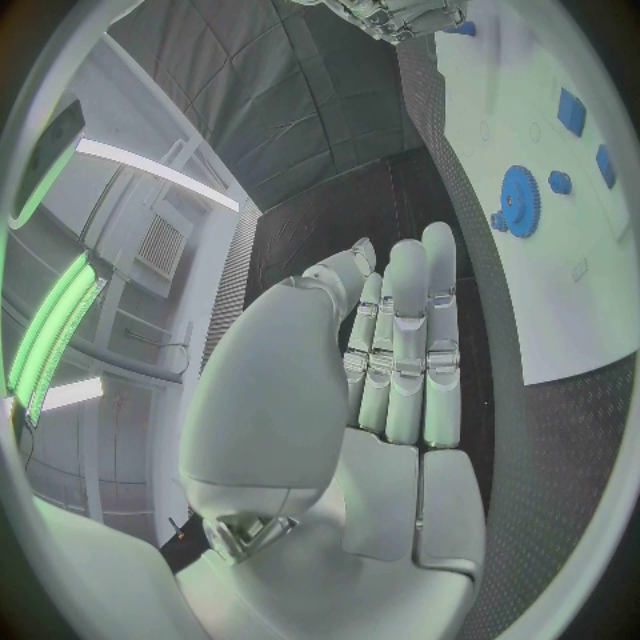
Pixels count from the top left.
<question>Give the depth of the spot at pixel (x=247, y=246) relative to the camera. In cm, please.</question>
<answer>Maybe 121.3 cm.</answer>
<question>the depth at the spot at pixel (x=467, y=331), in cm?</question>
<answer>The camera is 60.5 cm from the spot at pixel (x=467, y=331).</answer>
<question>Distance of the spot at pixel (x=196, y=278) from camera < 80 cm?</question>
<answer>No.</answer>
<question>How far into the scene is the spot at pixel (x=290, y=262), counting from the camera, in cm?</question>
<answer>The spot at pixel (x=290, y=262) sits about 98.7 cm away.</answer>
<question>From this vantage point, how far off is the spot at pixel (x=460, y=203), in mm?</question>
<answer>I'd say 263 mm.</answer>
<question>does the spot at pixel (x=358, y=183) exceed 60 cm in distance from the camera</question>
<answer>Yes.</answer>
